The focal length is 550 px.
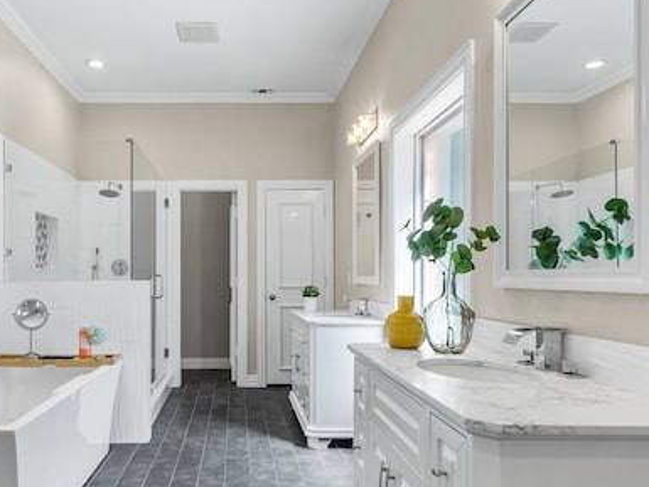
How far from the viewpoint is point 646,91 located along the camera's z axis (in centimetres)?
136

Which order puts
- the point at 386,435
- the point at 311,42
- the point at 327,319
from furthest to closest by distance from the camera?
the point at 311,42 → the point at 327,319 → the point at 386,435

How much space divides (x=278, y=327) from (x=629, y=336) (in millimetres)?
4037

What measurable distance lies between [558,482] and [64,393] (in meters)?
2.05

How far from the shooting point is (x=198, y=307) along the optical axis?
636 cm

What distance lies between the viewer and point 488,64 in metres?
2.20

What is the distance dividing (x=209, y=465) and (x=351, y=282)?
2.05 metres

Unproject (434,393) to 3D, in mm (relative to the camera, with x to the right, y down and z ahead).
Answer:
(242, 341, 1287)

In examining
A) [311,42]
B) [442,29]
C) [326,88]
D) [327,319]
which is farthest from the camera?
[326,88]

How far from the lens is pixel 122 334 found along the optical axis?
3.53 m

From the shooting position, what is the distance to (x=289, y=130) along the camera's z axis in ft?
17.7

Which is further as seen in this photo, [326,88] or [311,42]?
[326,88]

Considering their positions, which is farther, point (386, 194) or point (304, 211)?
point (304, 211)

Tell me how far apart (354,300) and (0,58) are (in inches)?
114

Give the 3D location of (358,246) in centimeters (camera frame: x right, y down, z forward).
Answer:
(24, 3, 436)

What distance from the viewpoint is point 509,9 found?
2020mm

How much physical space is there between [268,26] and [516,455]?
3486 mm

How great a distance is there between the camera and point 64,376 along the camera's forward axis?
3052 millimetres

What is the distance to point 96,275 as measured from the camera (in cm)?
380

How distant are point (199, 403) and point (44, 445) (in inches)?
98.1

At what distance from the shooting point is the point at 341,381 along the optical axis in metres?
3.46

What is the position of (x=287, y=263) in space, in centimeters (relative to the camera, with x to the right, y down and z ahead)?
(-37, 20, 529)

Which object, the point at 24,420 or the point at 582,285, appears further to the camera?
the point at 24,420
